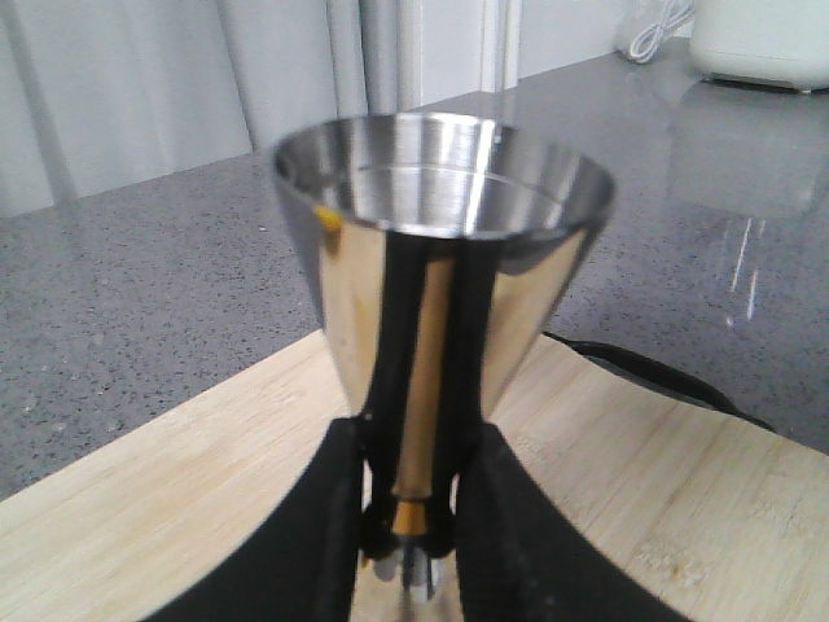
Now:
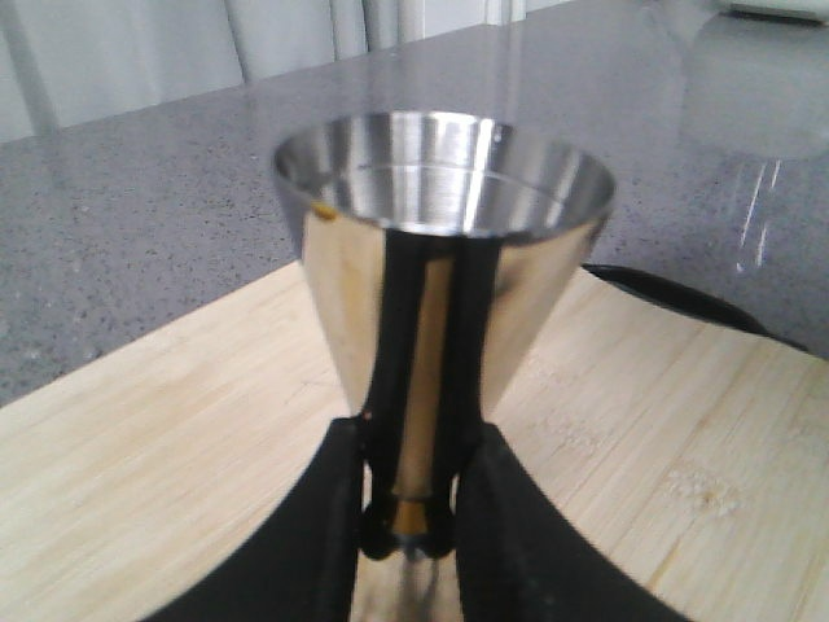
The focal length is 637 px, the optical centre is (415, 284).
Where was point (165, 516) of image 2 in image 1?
hidden
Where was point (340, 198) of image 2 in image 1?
moved
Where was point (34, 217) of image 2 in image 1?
[57, 289]
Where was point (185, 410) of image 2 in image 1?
[205, 485]
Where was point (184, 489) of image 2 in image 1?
[205, 561]
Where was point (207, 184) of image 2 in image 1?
[219, 256]
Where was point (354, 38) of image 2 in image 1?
[356, 108]
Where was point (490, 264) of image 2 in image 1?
moved
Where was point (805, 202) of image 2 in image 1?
[776, 276]
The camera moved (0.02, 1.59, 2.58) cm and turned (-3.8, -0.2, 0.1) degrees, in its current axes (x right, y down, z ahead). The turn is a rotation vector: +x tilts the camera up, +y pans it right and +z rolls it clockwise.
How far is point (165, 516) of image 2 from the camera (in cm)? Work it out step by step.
Same point in image 1: hidden, so can't triangulate
Depth by eye ≈ 17.7 cm
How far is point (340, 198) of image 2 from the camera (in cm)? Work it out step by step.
Same point in image 1: it moved, so can't triangulate
Depth by eye ≈ 10.3 cm
